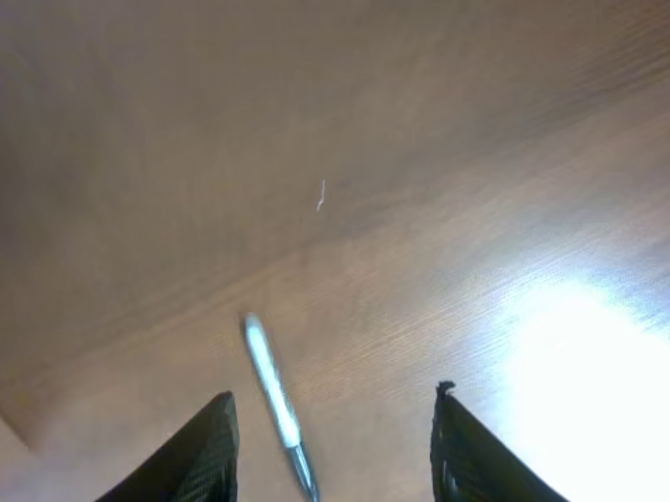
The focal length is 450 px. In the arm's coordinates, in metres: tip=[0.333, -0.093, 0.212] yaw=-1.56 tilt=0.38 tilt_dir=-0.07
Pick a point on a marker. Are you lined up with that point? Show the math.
Marker: pixel (254, 333)
Spot straight below the gripper: (327, 284)
Error right in the image ≈ -0.050 m
Error up in the image ≈ -0.034 m
Image right, in the arm's axes = (cos(yaw), sin(yaw)) = (cos(-1.56), sin(-1.56)) = (0.011, -1.000)
Image up, in the arm's axes = (-sin(yaw), cos(yaw)) = (1.000, 0.011)
Move = error right × image right + error up × image up = -0.050 × (0.011, -1.000) + (-0.034) × (1.000, 0.011) = (-0.035, 0.050) m
Target = tip + move = (0.333, -0.093) + (-0.035, 0.050) = (0.298, -0.043) m
Length of the move = √((-0.035)² + 0.050²) = 0.061 m
Lined up (within 0.02 m)? 0.061 ≥ 0.02, so no
